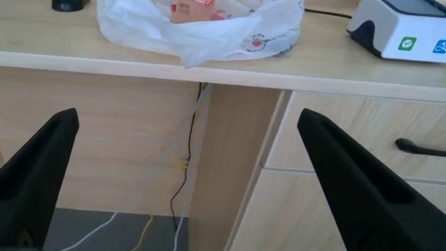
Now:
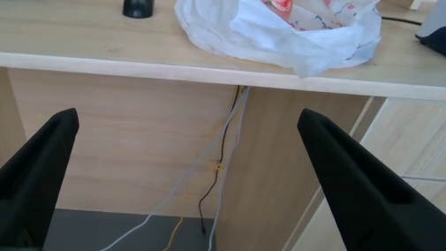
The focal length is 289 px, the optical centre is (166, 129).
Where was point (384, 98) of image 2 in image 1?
[291, 91]
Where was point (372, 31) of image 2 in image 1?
[286, 23]
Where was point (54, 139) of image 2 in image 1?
on the gripper
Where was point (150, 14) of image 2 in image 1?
[80, 8]
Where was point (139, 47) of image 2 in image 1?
[46, 39]
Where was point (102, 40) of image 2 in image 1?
[13, 32]
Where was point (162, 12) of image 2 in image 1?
[91, 6]
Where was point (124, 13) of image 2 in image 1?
[53, 7]
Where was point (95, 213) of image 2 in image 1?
[68, 210]
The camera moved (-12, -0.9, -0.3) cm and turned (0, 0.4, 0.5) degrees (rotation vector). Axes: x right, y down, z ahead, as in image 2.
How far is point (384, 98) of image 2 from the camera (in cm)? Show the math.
Same point in image 1: (291, 91)
Lens distortion: too large to triangulate
Depth ≈ 34.7 cm
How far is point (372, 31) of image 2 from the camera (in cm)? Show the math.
Same point in image 1: (286, 23)
Lens distortion: too large to triangulate
Depth ≈ 38.2 cm
